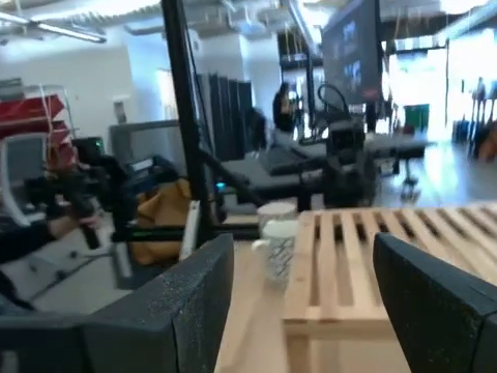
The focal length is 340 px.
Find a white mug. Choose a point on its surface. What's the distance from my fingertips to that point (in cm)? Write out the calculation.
Where the fingertips would meet: at (308, 245), depth ≈ 10.9 cm
White mug: at (274, 242), depth ≈ 64.7 cm
Ahead = object depth - fingertip depth = 64.7 - 10.9 = 53.8 cm
Right of the fingertips ≈ -1.2 cm
Down from the fingertips ≈ 8.7 cm
Total distance = √(ahead² + right² + down²) = √(53.8² + (-1.2)² + 8.7²) = 54.5 cm
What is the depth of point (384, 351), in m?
0.44
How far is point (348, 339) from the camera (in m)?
0.26
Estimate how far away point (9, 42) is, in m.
4.16
